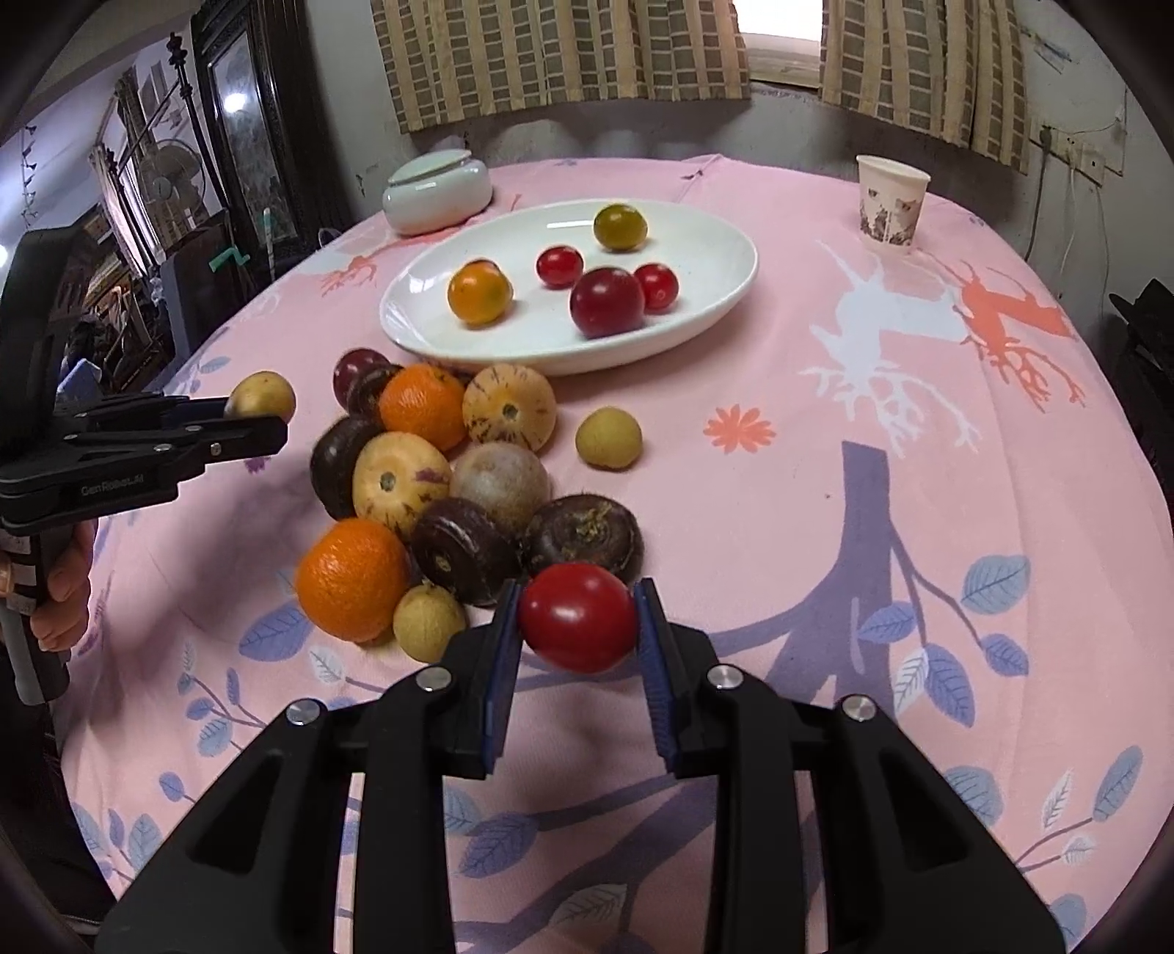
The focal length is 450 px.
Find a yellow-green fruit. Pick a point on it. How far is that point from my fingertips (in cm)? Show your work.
Where the fingertips would meet: at (585, 603), depth ≈ 12.9 cm
Yellow-green fruit: at (609, 439), depth ≈ 18.6 cm
Ahead = object depth − fingertip depth = 18.6 − 12.9 = 5.7 cm
Right of the fingertips ≈ 1.0 cm
Down from the fingertips ≈ -5.3 cm
Straight-line distance = √(ahead² + right² + down²) = √(5.7² + 1.0² + (-5.3)²) = 7.8 cm
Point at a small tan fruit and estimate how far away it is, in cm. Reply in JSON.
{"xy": [263, 395], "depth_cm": 16.7}
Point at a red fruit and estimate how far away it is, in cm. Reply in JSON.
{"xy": [605, 299], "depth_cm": 22.0}
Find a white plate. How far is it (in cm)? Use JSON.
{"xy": [711, 256], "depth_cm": 28.9}
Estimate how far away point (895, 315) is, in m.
0.237
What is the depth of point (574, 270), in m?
0.285
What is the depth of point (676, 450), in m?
0.198
